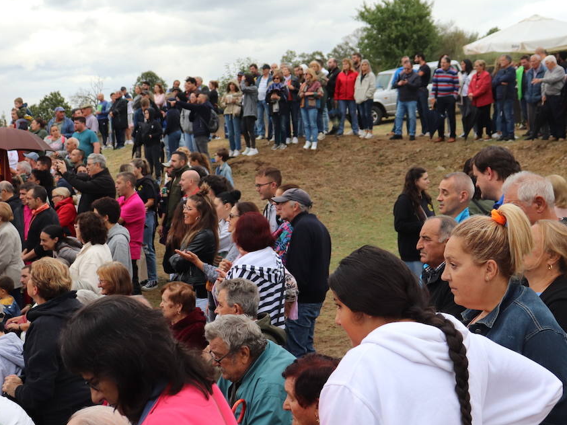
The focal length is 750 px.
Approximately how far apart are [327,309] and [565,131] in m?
9.19

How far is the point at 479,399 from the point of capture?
2.20 meters

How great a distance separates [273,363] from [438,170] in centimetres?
1428

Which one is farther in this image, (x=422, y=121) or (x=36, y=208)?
(x=422, y=121)

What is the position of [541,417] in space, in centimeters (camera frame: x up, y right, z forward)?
(-64, 81, 237)

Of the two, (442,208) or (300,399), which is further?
(442,208)

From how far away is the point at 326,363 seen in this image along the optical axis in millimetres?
3371

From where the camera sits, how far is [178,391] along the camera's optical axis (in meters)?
2.27

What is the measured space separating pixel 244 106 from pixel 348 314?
677 inches

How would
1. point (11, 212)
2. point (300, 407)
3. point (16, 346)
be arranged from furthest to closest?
1. point (11, 212)
2. point (16, 346)
3. point (300, 407)

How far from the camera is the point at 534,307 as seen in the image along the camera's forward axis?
292cm

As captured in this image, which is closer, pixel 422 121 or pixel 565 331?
pixel 565 331

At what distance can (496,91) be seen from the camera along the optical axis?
17.6 m

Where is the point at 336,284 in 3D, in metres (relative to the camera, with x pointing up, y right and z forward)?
(-0.23, 0.17, 2.44)

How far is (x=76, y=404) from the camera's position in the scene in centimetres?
473

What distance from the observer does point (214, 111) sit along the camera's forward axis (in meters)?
17.6

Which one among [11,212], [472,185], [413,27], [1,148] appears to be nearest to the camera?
[472,185]

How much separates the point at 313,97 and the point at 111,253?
11974 mm

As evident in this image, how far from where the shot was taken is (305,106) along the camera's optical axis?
774 inches

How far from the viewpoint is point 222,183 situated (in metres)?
9.08

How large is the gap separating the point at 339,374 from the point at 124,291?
4250 millimetres

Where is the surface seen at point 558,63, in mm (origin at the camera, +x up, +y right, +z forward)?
(4093, 7553, 20657)

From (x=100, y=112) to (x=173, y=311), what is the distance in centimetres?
2278
